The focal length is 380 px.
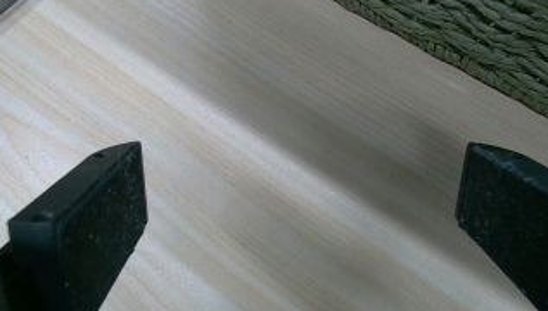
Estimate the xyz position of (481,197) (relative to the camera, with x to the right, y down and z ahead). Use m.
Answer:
(0.047, 0.010, 0.086)

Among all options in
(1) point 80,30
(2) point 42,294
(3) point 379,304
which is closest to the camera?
(2) point 42,294

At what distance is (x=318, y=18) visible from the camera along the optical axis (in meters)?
0.146

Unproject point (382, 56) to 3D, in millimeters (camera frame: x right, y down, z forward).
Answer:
(41, -38, 142)

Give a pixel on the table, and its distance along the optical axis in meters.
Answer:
(249, 189), 0.136 meters

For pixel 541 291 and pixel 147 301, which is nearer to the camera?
pixel 541 291

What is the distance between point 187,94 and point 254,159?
1.46 inches

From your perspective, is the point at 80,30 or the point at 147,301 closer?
the point at 147,301

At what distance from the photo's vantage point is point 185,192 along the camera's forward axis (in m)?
0.137

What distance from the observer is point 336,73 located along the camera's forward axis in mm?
142

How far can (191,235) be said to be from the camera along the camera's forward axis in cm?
13.4

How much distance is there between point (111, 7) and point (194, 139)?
0.227 feet

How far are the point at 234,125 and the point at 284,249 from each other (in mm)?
48

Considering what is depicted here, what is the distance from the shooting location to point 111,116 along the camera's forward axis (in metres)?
0.144

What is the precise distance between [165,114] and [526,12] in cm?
12.0

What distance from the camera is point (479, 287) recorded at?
0.125 metres

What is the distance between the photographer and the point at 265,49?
0.477 ft

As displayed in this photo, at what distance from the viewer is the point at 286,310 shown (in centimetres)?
12.7
